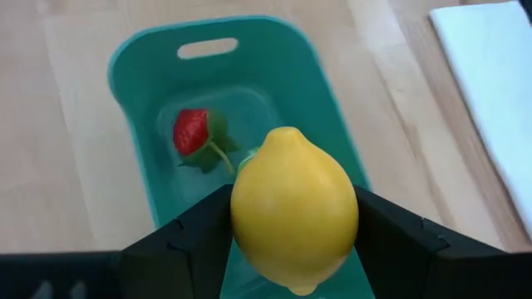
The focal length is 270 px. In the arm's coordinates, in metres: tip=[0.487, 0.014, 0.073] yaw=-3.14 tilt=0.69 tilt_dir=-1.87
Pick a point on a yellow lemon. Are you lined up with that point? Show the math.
Yellow lemon: at (293, 218)
Where the gripper would land if it went straight down: (293, 198)
Gap right in the image: about -0.009 m
Gap up in the image: about -0.009 m
Image right, in the arm's axes = (cos(yaw), sin(yaw)) = (cos(-3.14), sin(-3.14)) = (-1.000, -0.002)
Image up, in the arm's axes = (-sin(yaw), cos(yaw)) = (0.002, -1.000)
Move = gap right * image right + gap up * image up = -0.009 * (-1.000, -0.002) + (-0.009) * (0.002, -1.000) = (0.009, 0.009) m
Target = tip + move = (0.487, 0.014) + (0.009, 0.009) = (0.496, 0.023) m
Length of the move = sqrt(0.009^2 + 0.009^2) = 0.013 m
Lined up (within 0.02 m)? 0.013 < 0.02, so yes
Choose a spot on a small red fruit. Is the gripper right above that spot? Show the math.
Small red fruit: at (190, 131)
Where the gripper would land if it went straight down: (293, 198)
Gap right in the image: about -0.045 m
Gap up in the image: about 0.042 m
Image right, in the arm's axes = (cos(yaw), sin(yaw)) = (cos(-3.14), sin(-3.14)) = (-1.000, -0.002)
Image up, in the arm's axes = (-sin(yaw), cos(yaw)) = (0.002, -1.000)
Move = gap right * image right + gap up * image up = -0.045 * (-1.000, -0.002) + 0.042 * (0.002, -1.000) = (0.045, -0.042) m
Target = tip + move = (0.487, 0.014) + (0.045, -0.042) = (0.532, -0.028) m
Length of the move = sqrt(0.045^2 + (-0.042)^2) = 0.062 m
Lined up (within 0.02 m)? 0.062 >= 0.02, so no
